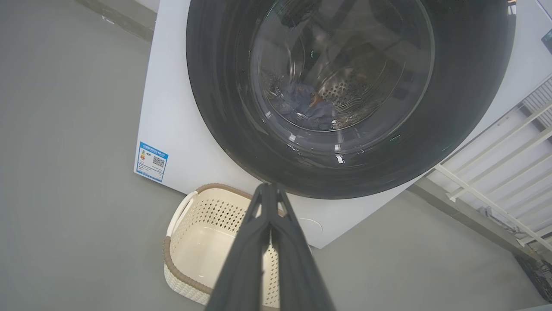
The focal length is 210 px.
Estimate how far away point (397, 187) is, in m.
0.47
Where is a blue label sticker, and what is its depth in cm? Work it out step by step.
Position in the image: (152, 158)
Opposite edges: (138, 156), (164, 167)
Apparent span = √((164 − 138)² + (167 − 156)²) = 28 px
Real span ≈ 6.5 cm
Distance from the camera = focal length × real span / apparent span = 210 × 6.5 / 28 = 48.8 cm
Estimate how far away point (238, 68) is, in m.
0.35
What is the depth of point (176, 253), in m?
0.44
